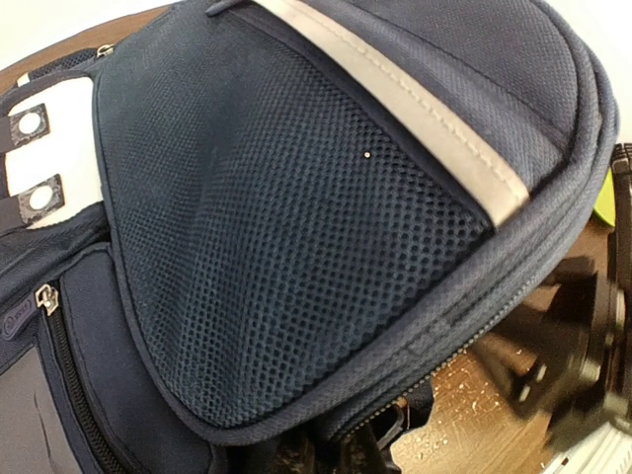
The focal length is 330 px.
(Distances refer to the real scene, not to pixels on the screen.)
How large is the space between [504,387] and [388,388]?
0.124 m

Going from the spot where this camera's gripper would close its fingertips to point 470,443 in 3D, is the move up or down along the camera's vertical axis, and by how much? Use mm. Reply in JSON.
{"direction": "down", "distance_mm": 106}

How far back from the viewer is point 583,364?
10.2cm

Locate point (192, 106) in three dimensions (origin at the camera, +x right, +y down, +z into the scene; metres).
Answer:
(-0.053, -0.056, 0.117)

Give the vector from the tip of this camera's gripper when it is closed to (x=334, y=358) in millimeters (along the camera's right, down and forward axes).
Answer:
(1, -30, -29)

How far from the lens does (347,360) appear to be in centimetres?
6.3

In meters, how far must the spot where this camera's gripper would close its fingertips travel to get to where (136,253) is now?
0.087

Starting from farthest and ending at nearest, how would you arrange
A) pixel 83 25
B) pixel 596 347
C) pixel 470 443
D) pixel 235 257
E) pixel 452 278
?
1. pixel 83 25
2. pixel 470 443
3. pixel 596 347
4. pixel 235 257
5. pixel 452 278

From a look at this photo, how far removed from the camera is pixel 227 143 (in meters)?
0.097

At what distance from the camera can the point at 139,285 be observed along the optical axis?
0.334 ft

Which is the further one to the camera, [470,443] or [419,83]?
[470,443]

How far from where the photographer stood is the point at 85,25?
0.319m

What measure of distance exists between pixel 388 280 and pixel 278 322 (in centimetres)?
2.6

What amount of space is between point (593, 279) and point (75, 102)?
0.323m

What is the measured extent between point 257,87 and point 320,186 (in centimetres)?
4.8

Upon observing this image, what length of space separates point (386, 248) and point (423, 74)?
4.5cm

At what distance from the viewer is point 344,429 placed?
0.069 meters

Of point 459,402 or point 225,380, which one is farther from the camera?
point 459,402

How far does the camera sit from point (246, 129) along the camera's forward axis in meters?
0.093

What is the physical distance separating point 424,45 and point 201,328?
0.098 m

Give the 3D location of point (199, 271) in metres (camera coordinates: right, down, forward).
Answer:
(-0.035, 0.007, 0.089)

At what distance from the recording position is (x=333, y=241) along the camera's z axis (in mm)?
71

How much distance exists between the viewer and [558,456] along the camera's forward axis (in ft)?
0.736

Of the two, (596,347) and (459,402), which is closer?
(596,347)

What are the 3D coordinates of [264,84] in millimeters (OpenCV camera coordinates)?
(-19, -51, 96)

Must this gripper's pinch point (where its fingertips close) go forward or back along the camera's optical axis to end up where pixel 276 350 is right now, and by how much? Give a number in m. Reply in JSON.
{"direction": "back", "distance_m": 0.023}

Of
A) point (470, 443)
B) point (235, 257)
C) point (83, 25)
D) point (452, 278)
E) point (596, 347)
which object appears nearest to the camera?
point (452, 278)
